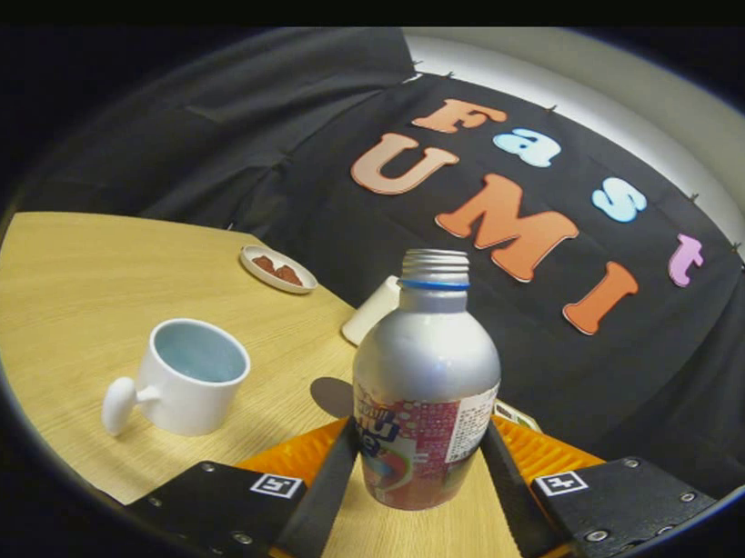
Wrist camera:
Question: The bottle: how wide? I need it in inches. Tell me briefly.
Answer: 2.5 in

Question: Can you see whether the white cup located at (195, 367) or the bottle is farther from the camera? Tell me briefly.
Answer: It would be the white cup.

